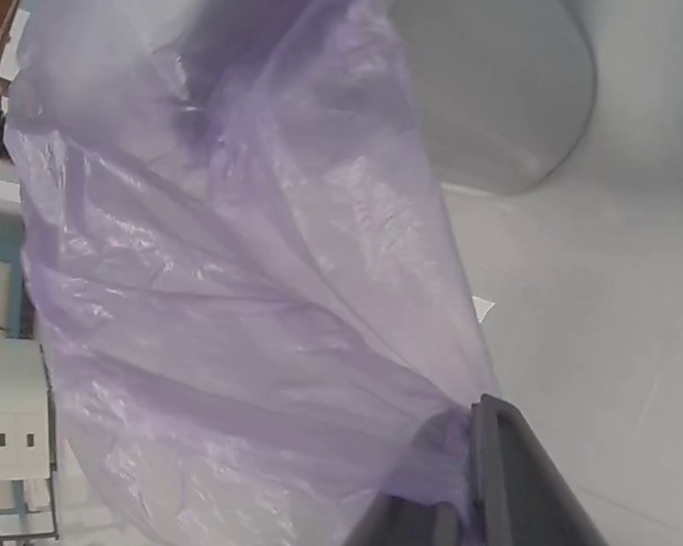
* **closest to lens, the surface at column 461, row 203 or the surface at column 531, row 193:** The surface at column 531, row 193
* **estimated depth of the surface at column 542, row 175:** 30.6 cm
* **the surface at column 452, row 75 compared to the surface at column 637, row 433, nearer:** The surface at column 452, row 75
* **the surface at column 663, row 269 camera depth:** 24.5 cm
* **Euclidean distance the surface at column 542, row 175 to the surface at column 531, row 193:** 2.5 cm
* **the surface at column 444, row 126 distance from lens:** 22.0 cm
